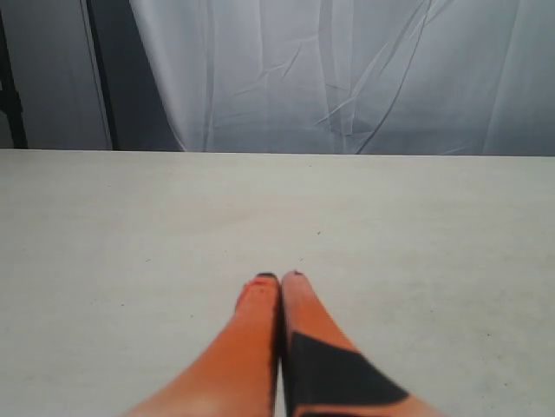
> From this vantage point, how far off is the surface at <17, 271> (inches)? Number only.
17.2
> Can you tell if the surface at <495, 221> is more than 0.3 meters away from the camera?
yes
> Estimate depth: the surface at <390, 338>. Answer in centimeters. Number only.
36.6
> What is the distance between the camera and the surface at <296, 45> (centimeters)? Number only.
72.6
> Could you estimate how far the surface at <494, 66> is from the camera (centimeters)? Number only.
72.9
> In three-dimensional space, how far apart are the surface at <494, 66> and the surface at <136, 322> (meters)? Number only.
0.686
